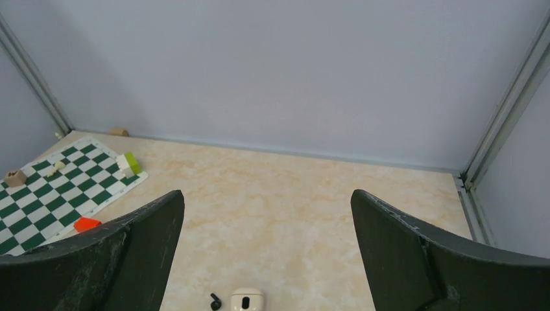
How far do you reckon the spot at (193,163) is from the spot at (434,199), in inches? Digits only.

22.9

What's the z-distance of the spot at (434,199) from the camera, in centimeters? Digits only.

60.4

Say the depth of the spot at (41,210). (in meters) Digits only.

0.642

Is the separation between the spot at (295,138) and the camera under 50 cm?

No.

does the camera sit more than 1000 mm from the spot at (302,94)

No.

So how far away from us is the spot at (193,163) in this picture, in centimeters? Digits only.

73.8

